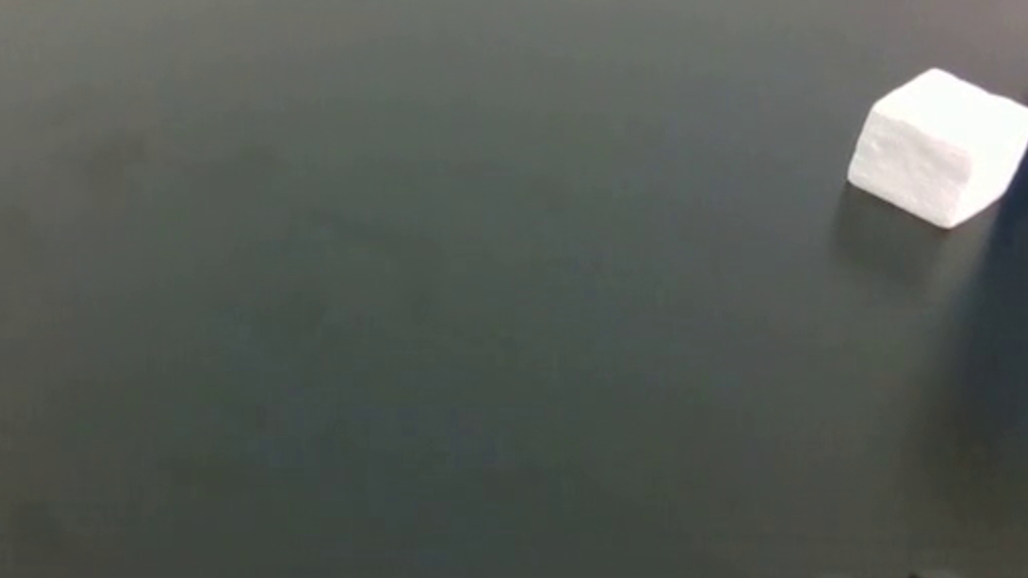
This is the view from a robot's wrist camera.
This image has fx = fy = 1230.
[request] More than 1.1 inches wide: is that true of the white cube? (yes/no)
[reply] yes
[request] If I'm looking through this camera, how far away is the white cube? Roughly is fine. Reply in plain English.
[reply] 14 inches or so.
